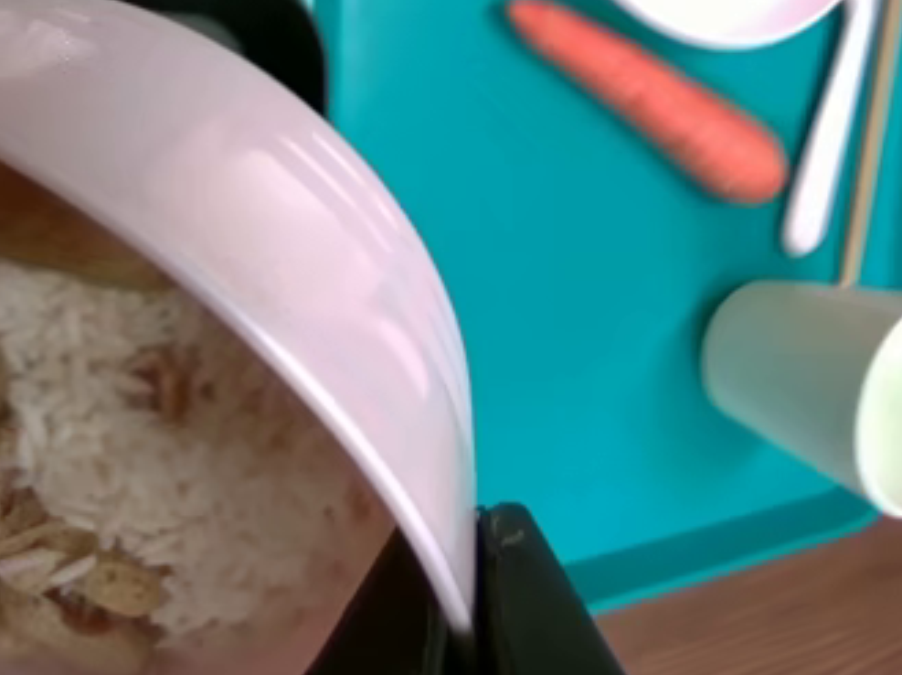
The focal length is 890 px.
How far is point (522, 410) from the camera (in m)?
0.321
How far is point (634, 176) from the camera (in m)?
0.332
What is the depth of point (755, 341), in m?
0.331
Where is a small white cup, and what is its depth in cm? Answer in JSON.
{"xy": [859, 371], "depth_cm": 28.5}
